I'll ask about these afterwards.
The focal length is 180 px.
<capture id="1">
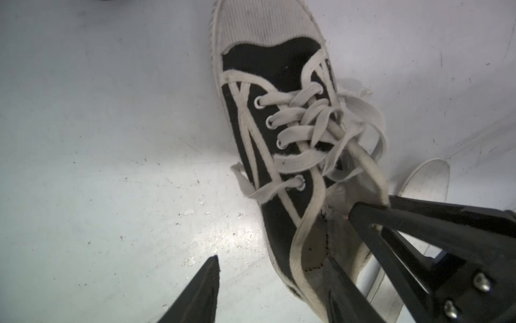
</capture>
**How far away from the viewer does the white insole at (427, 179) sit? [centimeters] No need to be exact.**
22 cm

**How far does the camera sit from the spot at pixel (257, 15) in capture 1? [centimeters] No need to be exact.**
13 cm

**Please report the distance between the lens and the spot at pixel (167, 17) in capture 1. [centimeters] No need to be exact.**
14 cm

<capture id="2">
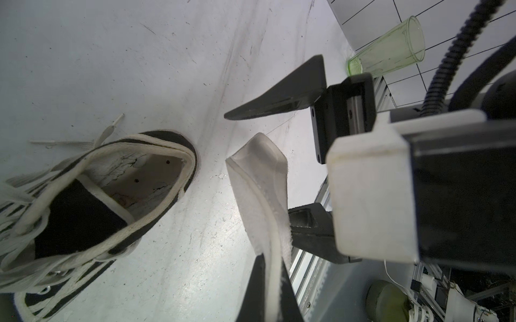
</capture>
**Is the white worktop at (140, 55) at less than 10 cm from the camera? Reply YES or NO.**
NO

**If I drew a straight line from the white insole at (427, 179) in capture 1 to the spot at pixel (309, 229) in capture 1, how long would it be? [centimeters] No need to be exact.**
21 cm

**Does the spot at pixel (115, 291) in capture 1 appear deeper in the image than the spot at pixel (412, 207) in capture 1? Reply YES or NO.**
YES

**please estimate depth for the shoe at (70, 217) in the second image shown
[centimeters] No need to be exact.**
15 cm

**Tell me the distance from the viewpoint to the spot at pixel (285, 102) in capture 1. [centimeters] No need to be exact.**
12 cm

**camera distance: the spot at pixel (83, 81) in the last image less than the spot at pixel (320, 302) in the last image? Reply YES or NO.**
YES

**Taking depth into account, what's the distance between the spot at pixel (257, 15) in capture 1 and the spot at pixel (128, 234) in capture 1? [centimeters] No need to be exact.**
19 cm

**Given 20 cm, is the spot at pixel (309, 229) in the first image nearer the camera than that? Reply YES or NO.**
YES

